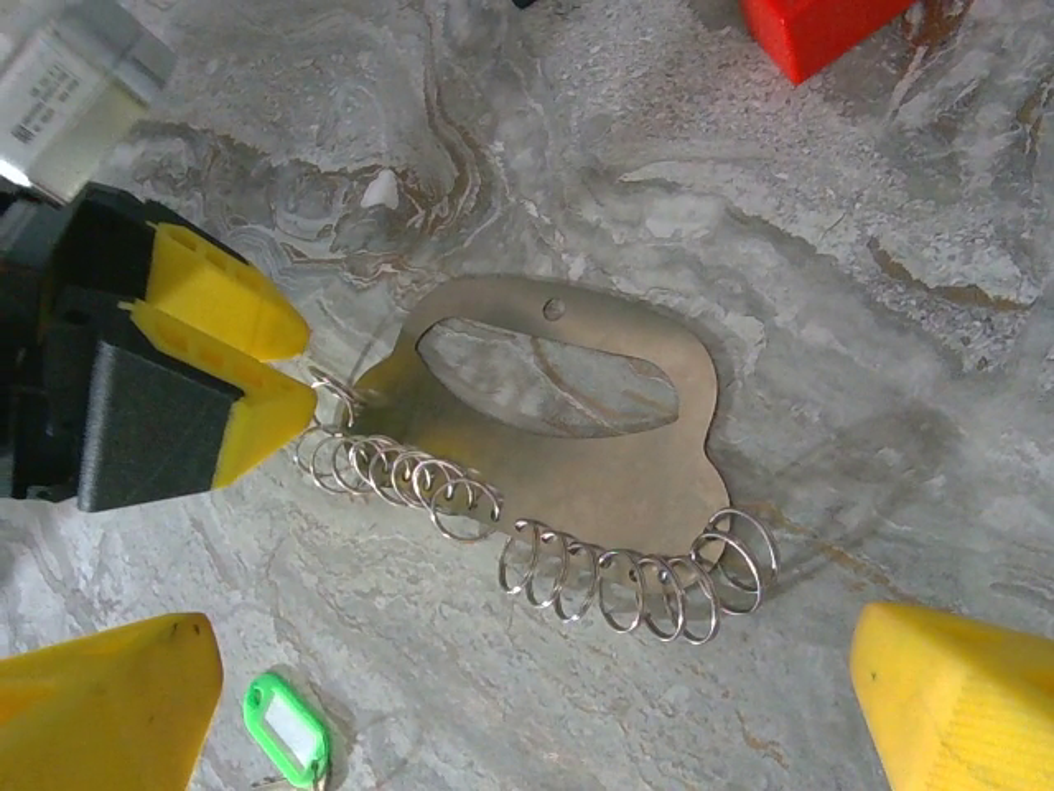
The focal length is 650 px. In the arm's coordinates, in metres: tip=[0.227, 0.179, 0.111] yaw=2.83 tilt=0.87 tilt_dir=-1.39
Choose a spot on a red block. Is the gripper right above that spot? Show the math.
Red block: at (802, 33)
Going straight down, the gripper lands at: (707, 615)
Gap right in the image ≈ 0.048 m
Gap up in the image ≈ 0.150 m
Image right, in the arm's axes = (cos(yaw), sin(yaw)) = (cos(2.83), sin(2.83)) = (-0.952, 0.307)
Image up, in the arm's axes = (-sin(yaw), cos(yaw)) = (-0.307, -0.952)
Move = gap right × image right + gap up × image up = 0.048 × (-0.952, 0.307) + 0.150 × (-0.307, -0.952) = (-0.092, -0.128) m
Goal = tip + move = (0.227, 0.179) + (-0.092, -0.128) = (0.135, 0.051) m
Length of the move = √((-0.092)² + (-0.128)²) = 0.158 m
Lined up (within 0.02 m)? 0.158 ≥ 0.02, so no
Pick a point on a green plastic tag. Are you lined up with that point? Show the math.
Green plastic tag: at (284, 724)
Going straight down, the gripper lands at: (707, 615)
Gap right in the image ≈ -0.158 m
Gap up in the image ≈ -0.037 m
Image right, in the arm's axes = (cos(yaw), sin(yaw)) = (cos(2.83), sin(2.83)) = (-0.952, 0.307)
Image up, in the arm's axes = (-sin(yaw), cos(yaw)) = (-0.307, -0.952)
Move = gap right × image right + gap up × image up = -0.158 × (-0.952, 0.307) + (-0.037) × (-0.307, -0.952) = (0.162, -0.013) m
Goal = tip + move = (0.227, 0.179) + (0.162, -0.013) = (0.389, 0.166) m
Length of the move = √(0.162² + (-0.013)²) = 0.163 m
Lined up (within 0.02 m)? 0.163 ≥ 0.02, so no
